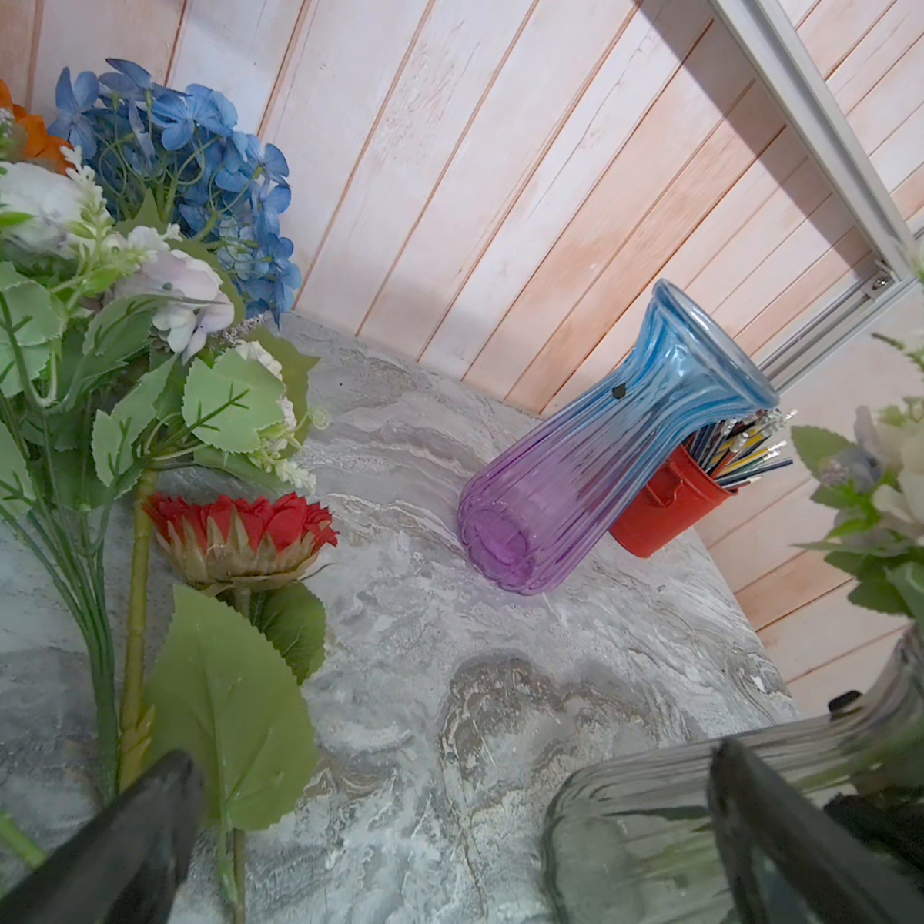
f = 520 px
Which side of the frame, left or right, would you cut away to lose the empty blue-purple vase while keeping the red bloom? right
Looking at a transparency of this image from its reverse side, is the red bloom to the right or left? right
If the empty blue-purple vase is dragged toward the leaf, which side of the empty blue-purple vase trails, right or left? right
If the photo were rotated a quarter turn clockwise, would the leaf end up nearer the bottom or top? top
